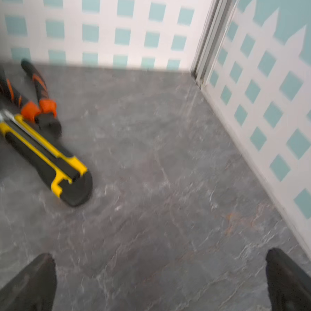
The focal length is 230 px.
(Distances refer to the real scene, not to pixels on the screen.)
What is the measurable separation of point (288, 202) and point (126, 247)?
263 millimetres

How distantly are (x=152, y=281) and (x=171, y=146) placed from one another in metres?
0.167

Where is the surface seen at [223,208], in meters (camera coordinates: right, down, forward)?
(0.080, 0.057, 0.281)

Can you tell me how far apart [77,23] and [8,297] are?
43.5cm

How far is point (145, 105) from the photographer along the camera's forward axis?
383 millimetres

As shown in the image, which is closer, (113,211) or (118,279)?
(118,279)

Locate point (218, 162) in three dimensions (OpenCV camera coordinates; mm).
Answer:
(89, 7, 330)

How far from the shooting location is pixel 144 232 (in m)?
0.241

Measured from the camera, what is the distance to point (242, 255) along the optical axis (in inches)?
9.71

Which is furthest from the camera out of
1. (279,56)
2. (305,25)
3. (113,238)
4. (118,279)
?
(279,56)

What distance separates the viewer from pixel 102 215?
244mm

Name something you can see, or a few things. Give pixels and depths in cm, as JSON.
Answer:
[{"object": "yellow-and-black utility knife", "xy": [47, 154], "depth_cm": 25.7}]

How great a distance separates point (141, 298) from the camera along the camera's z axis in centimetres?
20.4

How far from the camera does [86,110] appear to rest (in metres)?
0.344

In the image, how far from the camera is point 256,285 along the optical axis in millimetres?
231

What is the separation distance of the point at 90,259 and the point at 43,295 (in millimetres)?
130

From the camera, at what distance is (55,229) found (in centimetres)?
22.6

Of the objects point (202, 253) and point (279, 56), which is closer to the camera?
point (202, 253)
